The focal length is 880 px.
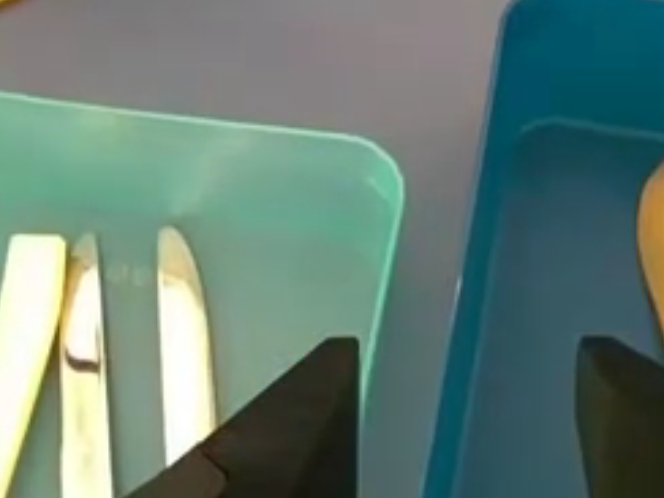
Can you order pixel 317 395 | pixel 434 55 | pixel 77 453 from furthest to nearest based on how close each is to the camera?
pixel 434 55 → pixel 77 453 → pixel 317 395

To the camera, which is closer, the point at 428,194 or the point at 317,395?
the point at 317,395

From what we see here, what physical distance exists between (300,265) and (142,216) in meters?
0.06

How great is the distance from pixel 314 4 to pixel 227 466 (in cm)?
30.5

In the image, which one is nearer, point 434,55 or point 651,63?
point 651,63

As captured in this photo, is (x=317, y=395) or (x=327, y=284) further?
(x=327, y=284)

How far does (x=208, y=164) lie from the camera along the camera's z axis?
0.28 metres

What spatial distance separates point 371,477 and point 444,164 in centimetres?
11.4

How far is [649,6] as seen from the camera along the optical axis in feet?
0.87

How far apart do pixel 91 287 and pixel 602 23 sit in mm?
191

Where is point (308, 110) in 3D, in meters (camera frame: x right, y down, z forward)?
(-0.008, -0.053, 0.334)

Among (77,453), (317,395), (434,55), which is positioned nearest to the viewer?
(317,395)

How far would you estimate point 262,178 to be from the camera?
28.1 centimetres

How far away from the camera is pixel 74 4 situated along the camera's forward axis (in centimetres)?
36.4

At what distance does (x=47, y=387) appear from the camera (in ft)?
0.97

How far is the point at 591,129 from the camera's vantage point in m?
0.32

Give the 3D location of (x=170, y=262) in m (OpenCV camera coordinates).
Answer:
(-0.055, 0.004, 0.308)

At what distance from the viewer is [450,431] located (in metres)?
0.27

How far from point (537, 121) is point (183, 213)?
132mm

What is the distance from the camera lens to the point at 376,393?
0.944ft

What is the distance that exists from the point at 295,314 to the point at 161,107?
10.2 centimetres

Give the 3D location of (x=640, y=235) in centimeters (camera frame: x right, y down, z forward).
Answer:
(10.7, -0.5, 29.8)

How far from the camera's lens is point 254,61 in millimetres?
345
